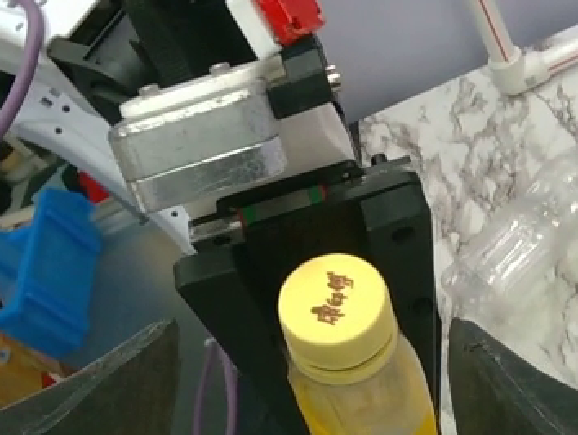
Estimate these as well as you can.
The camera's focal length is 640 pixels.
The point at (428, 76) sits 78.8 centimetres from the camera.
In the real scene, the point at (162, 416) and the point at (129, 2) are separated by 14.6 centimetres, point to point.
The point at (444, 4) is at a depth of 71.8 centimetres.
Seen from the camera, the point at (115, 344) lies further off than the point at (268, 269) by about 56.6 centimetres.
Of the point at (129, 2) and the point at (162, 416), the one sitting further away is the point at (129, 2).
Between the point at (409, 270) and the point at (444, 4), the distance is 58.4 centimetres.
